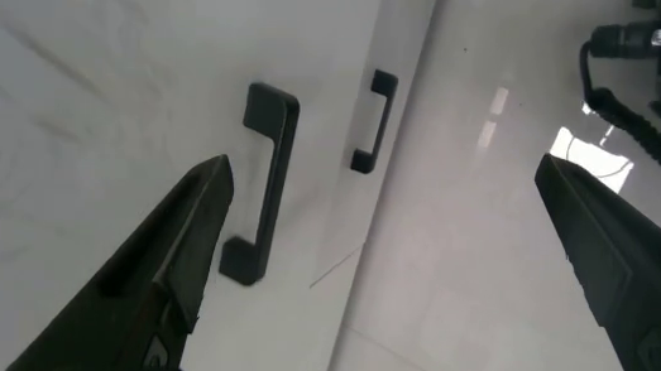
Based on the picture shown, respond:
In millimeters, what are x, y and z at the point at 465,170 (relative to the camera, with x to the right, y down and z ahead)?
(202, -21, 598)

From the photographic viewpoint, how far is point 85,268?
189 mm

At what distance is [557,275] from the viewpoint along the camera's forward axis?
56.0 centimetres

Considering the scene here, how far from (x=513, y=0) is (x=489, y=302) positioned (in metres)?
0.434

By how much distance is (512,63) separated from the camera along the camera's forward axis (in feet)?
1.766

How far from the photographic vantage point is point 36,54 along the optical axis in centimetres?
14.4

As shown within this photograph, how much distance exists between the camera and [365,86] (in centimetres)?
35.2

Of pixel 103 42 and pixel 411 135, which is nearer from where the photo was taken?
pixel 103 42

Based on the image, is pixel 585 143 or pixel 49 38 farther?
pixel 585 143

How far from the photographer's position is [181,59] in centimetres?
18.9

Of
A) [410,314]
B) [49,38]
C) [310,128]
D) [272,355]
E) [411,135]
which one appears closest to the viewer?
[49,38]

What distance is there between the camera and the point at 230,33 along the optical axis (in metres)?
0.206

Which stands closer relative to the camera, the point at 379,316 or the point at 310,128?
the point at 310,128

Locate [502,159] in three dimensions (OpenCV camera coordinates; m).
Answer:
(0.245, -0.036, 0.569)

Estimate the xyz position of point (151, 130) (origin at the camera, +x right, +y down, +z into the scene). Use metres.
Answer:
(-0.079, -0.024, 0.190)

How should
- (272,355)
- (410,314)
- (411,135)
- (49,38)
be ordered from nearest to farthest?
(49,38) < (272,355) < (411,135) < (410,314)

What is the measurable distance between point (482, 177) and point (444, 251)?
13.5 centimetres

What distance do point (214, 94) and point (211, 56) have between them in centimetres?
1.9

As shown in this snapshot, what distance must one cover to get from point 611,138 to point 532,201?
125 millimetres

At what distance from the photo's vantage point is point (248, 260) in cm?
25.7

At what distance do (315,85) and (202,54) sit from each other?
101 mm

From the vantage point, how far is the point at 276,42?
0.772 feet

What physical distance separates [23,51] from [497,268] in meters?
0.606
